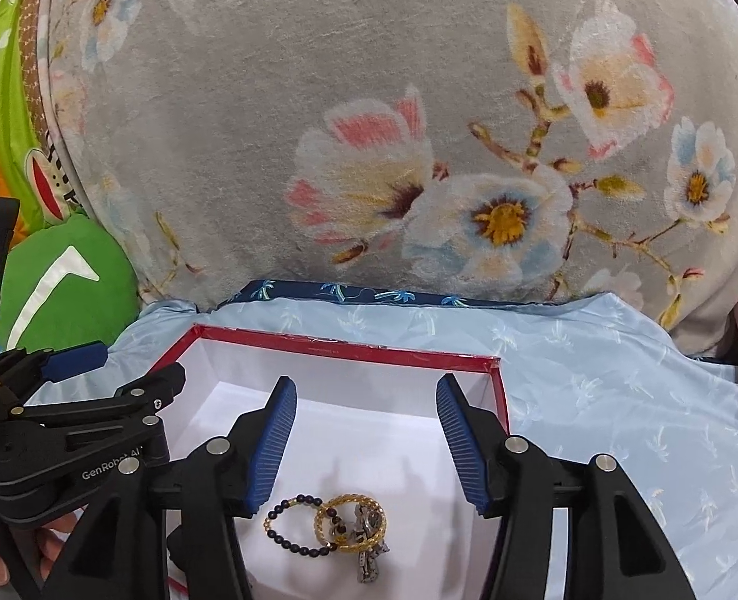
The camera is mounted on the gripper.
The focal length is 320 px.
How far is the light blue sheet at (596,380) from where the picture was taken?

30.5 cm

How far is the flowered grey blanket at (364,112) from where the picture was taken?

28.6 cm

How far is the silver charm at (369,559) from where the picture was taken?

18.7 cm

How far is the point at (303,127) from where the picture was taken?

30.3 cm

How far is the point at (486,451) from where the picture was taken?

7.5 cm

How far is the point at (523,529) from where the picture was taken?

4.7 cm

